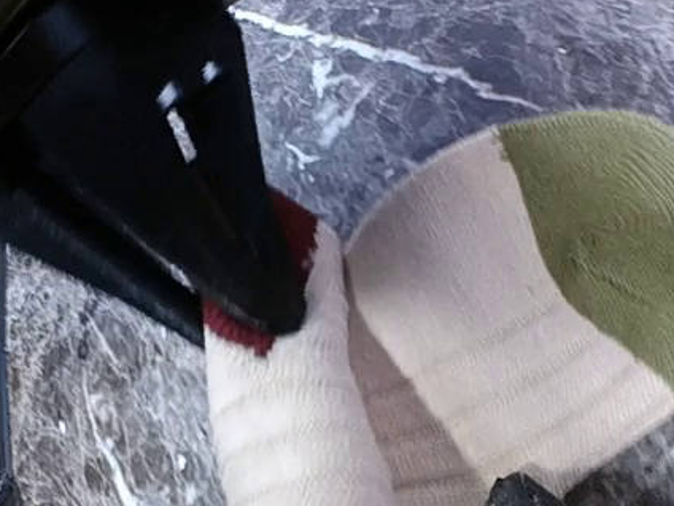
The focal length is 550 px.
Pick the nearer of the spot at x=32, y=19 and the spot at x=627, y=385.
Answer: the spot at x=32, y=19
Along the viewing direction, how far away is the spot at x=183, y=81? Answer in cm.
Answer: 10.8cm
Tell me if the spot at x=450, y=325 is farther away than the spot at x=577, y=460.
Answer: yes
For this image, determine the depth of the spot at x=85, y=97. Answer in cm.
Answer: 7.6cm
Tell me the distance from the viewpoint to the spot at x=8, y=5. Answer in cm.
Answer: 7.2cm
